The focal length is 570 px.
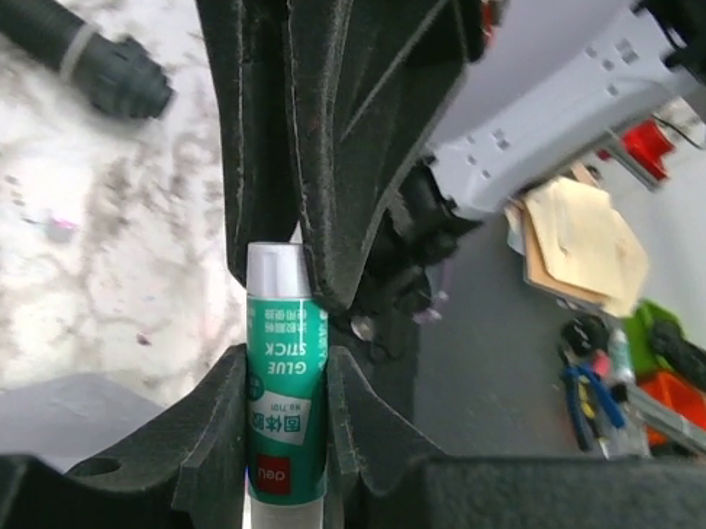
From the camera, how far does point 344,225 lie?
0.13 meters

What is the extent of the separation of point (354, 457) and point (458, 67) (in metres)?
0.12

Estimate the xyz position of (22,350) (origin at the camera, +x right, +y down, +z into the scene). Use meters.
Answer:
(-0.223, 0.057, 0.365)

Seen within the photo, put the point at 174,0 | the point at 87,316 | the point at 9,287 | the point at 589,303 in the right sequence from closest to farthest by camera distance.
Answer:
1. the point at 9,287
2. the point at 87,316
3. the point at 174,0
4. the point at 589,303

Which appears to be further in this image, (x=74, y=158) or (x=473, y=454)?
(x=473, y=454)

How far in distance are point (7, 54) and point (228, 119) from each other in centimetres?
44.9

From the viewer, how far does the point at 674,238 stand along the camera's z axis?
2553mm

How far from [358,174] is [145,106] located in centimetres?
40.0

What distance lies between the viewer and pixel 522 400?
2.312ft

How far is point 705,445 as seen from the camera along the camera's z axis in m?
0.92

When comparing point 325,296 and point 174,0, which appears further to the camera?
point 174,0

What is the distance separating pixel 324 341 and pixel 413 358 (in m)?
0.49

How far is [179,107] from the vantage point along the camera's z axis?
1.841ft

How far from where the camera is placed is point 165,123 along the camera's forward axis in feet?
1.77

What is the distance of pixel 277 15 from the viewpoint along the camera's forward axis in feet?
0.42

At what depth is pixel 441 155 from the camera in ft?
1.69

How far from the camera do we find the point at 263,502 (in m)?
0.13

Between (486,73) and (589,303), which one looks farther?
(589,303)

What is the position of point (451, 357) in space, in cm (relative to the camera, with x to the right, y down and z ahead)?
(11.2, 10.6, 65.3)

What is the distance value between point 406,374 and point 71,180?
1.200 feet

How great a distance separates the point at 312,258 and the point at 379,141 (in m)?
0.04

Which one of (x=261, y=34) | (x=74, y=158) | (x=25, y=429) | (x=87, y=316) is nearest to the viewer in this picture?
(x=261, y=34)

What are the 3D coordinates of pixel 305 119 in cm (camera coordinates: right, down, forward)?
(-1.0, -3.0, 11.9)
